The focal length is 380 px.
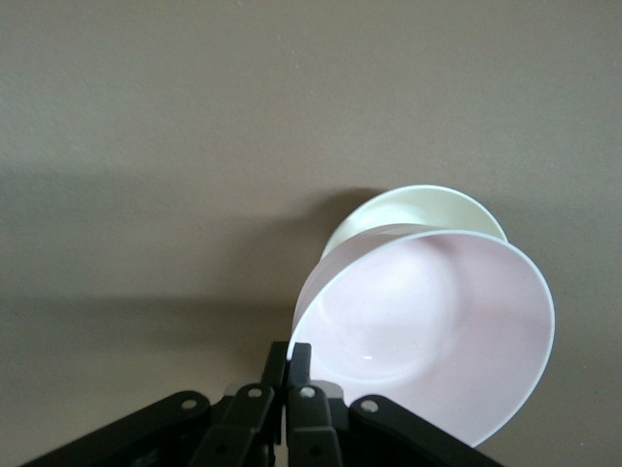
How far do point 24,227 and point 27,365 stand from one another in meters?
0.08

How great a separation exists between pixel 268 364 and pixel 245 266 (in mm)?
98

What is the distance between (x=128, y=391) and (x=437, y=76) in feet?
0.90

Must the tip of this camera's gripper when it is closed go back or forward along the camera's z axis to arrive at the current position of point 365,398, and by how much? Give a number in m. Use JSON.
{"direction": "back", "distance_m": 0.048}

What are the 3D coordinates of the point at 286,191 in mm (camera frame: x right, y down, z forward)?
(-17, -28, 230)

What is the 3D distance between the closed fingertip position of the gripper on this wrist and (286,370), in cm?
2.5

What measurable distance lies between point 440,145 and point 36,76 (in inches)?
9.31

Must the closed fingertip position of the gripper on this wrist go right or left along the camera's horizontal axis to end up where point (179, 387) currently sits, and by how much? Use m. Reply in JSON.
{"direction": "left", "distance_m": 0.075}

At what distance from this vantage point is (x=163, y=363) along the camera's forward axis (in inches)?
9.17

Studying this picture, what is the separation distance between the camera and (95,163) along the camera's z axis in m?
0.21

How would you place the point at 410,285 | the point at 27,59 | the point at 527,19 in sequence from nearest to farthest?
the point at 410,285 → the point at 27,59 → the point at 527,19

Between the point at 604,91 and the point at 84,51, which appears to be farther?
the point at 604,91

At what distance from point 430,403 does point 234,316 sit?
0.405ft

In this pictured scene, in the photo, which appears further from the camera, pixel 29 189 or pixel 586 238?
pixel 586 238

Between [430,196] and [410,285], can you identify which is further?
[430,196]

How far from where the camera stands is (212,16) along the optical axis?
0.21m

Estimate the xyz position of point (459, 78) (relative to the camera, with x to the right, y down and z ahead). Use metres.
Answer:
(0.092, -0.101, 0.238)

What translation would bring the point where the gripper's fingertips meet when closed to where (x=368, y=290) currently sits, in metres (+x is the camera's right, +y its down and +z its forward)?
(0.036, -0.037, 0.015)

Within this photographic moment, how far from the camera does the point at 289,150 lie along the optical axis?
0.23 m

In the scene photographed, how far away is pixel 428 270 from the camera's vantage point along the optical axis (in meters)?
0.18

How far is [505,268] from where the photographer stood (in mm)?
160

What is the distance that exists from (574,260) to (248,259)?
23.2 cm

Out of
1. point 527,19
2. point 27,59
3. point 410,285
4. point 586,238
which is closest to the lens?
point 410,285

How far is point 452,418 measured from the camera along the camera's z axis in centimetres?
16.7

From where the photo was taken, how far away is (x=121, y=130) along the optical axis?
21.2cm

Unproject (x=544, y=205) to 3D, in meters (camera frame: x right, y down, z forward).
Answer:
(0.161, -0.022, 0.260)

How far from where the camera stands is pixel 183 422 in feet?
0.34
